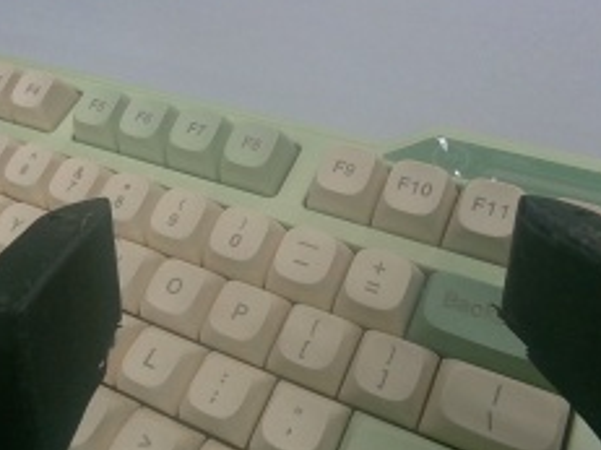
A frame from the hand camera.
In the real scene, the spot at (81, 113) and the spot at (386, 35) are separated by 134 millimeters, point to point.
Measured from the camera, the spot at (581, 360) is 80 millimeters away.
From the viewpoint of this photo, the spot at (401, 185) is 146 millimeters away.
